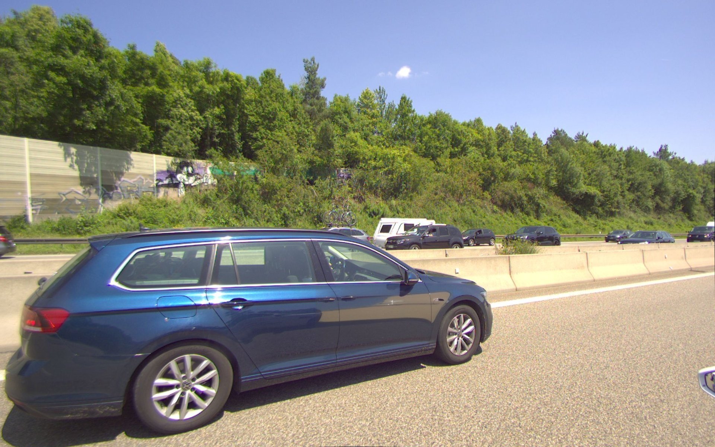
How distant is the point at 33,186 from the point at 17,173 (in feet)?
3.39

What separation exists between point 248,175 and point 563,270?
87.2 ft

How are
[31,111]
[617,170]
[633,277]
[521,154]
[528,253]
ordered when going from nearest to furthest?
[528,253]
[633,277]
[31,111]
[521,154]
[617,170]

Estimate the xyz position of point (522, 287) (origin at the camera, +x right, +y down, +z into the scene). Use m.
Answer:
(3.89, 1.40, 8.79)

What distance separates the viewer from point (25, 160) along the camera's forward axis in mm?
22729

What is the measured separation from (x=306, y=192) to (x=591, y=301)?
30883 millimetres

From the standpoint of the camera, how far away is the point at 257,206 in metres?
31.6

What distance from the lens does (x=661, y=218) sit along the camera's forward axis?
78.2 metres

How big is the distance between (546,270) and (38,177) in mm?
29063

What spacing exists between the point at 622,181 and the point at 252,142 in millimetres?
65671

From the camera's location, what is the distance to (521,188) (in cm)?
5363

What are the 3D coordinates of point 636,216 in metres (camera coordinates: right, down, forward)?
(53.16, -1.86, 70.51)

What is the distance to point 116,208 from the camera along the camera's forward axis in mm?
26314

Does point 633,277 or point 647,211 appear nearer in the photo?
point 633,277

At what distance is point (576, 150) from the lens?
66.8 m

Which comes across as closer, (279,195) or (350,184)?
(279,195)

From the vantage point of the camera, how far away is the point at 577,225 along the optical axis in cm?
5159

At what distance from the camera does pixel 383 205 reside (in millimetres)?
39601

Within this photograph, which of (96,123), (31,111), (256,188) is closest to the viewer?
(31,111)

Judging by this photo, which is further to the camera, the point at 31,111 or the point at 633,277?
the point at 31,111

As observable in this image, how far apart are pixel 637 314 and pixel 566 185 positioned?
60.6 m

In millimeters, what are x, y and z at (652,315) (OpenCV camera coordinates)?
(4992, 1468, 6258)

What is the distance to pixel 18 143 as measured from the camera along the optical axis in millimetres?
22412
